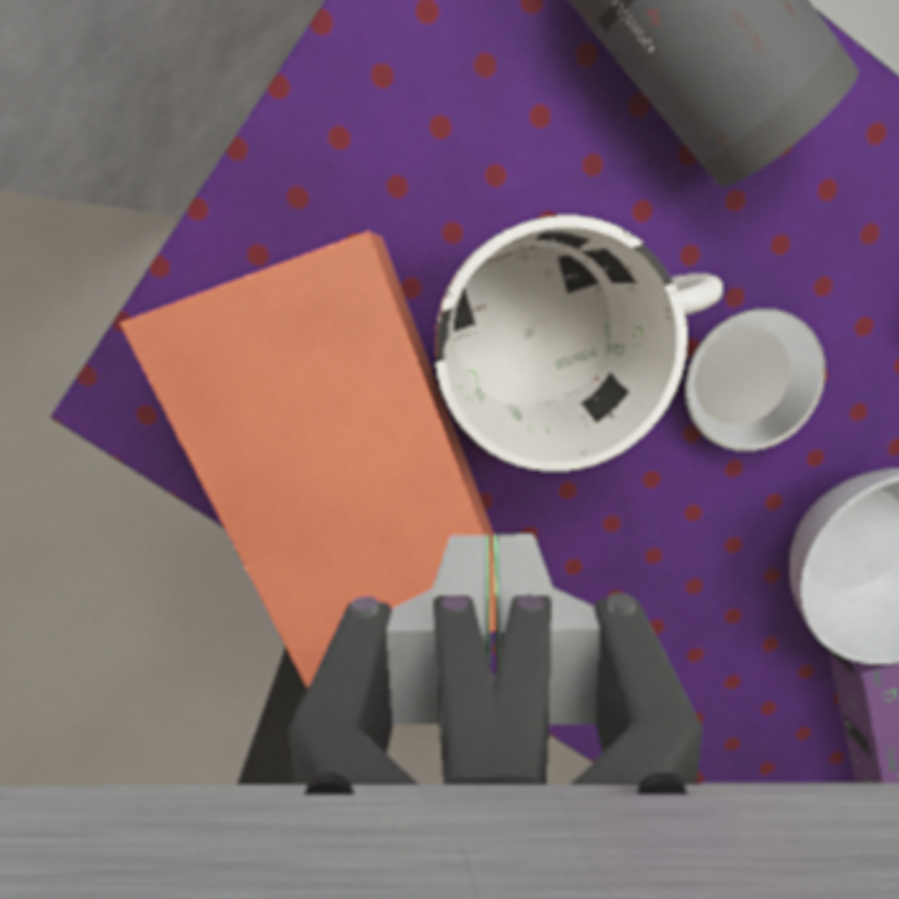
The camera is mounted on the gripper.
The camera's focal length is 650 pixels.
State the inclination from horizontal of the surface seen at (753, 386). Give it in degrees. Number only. 0
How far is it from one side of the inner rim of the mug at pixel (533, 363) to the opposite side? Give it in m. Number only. 0.092
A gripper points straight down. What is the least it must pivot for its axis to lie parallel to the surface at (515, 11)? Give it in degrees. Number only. 90
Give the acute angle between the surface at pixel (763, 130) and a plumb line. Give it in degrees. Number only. 54
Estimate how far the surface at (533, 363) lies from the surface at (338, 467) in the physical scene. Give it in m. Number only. 0.120
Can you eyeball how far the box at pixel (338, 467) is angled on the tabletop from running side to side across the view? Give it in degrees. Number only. 70
